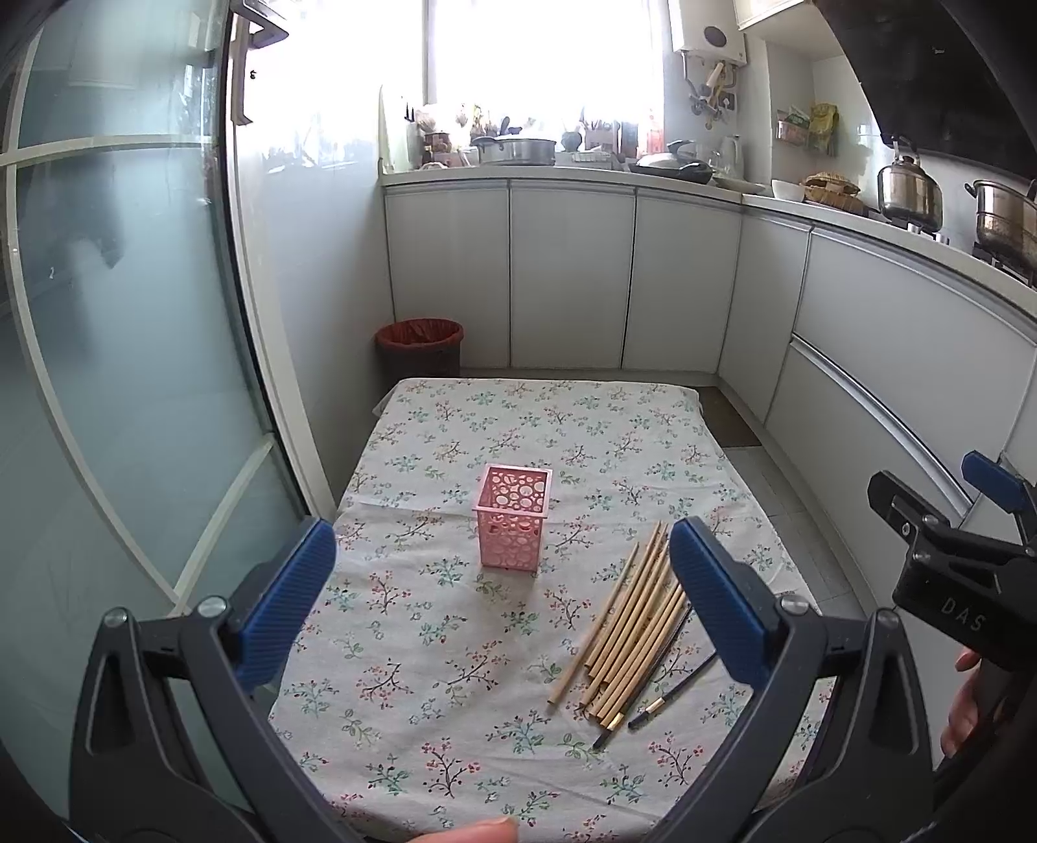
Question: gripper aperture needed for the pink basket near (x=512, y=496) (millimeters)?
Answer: My estimate is 69 mm.

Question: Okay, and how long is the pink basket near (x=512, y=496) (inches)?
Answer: About 4.7 in.

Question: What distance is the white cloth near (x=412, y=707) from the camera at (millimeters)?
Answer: Its depth is about 285 mm.

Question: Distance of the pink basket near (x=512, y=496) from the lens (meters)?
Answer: It's roughly 0.467 m from the lens.

